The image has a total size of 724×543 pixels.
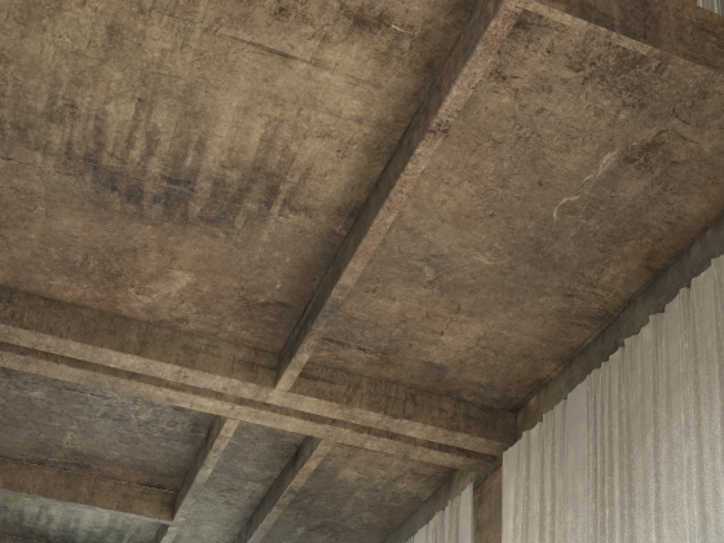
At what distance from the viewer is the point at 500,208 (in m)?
12.8

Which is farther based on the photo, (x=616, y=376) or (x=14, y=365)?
(x=14, y=365)

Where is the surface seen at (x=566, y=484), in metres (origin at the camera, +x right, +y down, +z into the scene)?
(2.57, 2.62, 13.96)

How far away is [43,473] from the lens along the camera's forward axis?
19.4 m

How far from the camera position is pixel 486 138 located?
11954 mm

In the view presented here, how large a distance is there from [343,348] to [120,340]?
2.89 meters

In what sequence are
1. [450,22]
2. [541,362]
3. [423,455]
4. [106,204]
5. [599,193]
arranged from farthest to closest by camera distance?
[423,455] → [541,362] → [106,204] → [599,193] → [450,22]

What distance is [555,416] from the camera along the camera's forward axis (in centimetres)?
1483

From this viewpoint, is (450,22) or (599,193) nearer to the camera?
(450,22)

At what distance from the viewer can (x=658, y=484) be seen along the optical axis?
38.9 feet

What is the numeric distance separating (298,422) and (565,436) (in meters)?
3.97

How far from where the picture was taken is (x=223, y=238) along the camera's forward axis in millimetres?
13730

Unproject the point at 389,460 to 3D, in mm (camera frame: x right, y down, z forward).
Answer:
(433, 3025, 18230)

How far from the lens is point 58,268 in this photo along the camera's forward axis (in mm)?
14529

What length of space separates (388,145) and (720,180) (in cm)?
350

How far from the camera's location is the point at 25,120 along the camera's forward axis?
40.7 ft

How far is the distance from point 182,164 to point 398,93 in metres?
2.61

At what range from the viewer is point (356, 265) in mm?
12984

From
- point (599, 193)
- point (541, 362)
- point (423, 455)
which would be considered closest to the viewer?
point (599, 193)

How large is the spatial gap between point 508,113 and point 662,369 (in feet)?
10.8

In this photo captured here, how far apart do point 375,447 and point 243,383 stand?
2.44 m

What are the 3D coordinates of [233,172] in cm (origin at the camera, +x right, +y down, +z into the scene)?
(-136, -102, 1275)

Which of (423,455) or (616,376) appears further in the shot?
(423,455)
